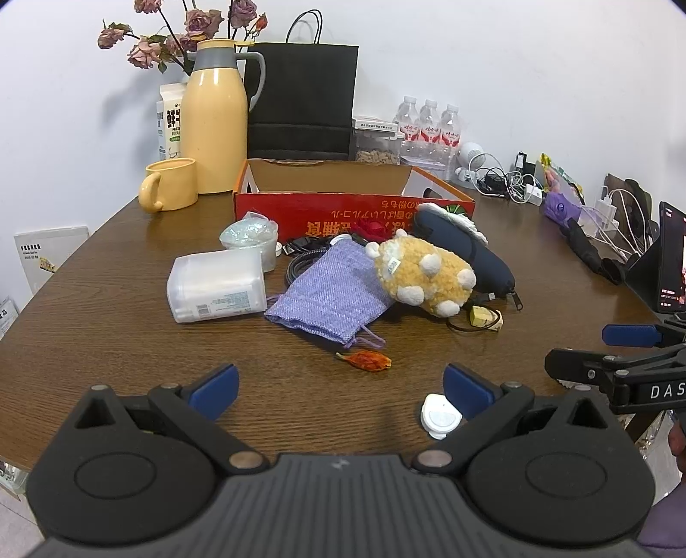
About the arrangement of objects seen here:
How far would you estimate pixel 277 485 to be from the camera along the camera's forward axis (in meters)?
0.050

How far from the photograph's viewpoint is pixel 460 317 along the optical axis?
304mm

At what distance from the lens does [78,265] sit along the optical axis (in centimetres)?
32.3

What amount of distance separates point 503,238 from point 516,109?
588 millimetres

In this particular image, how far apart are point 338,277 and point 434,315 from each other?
0.097m

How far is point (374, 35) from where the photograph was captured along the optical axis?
0.659m

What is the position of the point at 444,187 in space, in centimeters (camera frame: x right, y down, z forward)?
(16.8, -15.2, 50.3)

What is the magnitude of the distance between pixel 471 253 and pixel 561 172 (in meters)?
0.889

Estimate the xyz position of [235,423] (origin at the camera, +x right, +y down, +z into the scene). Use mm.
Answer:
(-70, 93, 186)

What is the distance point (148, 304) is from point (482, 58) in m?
0.988

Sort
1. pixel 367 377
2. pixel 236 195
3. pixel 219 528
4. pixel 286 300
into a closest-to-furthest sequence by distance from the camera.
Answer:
pixel 219 528 < pixel 367 377 < pixel 286 300 < pixel 236 195

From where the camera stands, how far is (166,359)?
22.3 centimetres

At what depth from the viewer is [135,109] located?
657 mm

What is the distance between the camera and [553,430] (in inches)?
2.35

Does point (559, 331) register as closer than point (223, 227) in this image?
Yes

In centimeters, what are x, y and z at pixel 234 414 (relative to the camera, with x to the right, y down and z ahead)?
(-7.2, 8.9, 19.1)

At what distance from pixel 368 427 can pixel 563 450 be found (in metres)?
0.158

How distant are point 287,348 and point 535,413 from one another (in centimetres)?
20.2

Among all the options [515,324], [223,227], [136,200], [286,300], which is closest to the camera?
[286,300]

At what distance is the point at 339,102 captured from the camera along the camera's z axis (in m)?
0.650

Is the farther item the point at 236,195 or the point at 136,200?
the point at 136,200

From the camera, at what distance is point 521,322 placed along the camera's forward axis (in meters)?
0.308

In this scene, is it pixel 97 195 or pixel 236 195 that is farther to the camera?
pixel 97 195
